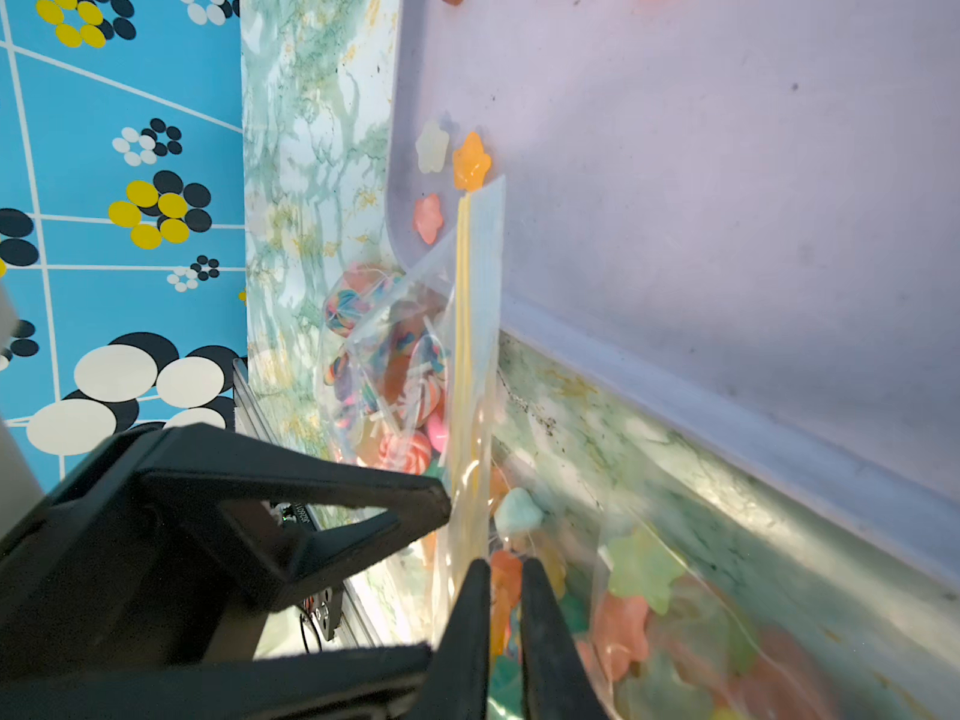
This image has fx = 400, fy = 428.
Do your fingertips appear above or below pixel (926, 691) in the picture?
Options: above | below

above

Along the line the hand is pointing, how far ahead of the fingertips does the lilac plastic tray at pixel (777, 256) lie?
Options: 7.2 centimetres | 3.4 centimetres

3.4 centimetres

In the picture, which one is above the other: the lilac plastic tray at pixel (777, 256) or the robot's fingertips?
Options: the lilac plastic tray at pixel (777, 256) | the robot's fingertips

the lilac plastic tray at pixel (777, 256)

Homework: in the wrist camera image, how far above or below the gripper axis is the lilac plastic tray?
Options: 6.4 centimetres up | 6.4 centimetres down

6.4 centimetres up

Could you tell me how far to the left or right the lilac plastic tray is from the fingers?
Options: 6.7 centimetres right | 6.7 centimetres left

6.7 centimetres right

